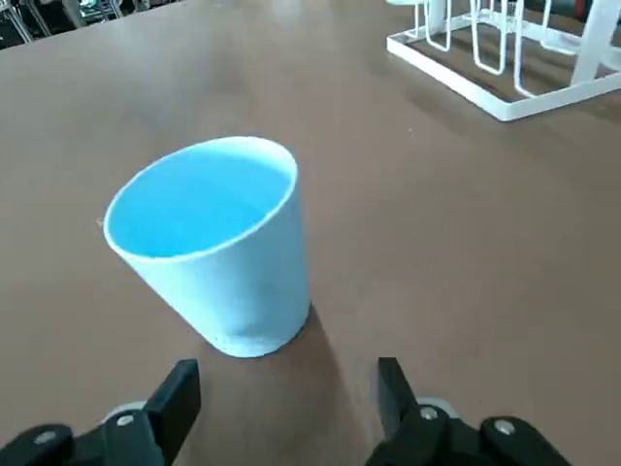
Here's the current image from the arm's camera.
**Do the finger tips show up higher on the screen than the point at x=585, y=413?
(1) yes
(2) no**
1

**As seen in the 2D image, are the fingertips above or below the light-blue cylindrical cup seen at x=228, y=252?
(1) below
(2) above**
1

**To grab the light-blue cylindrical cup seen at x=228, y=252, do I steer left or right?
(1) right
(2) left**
2

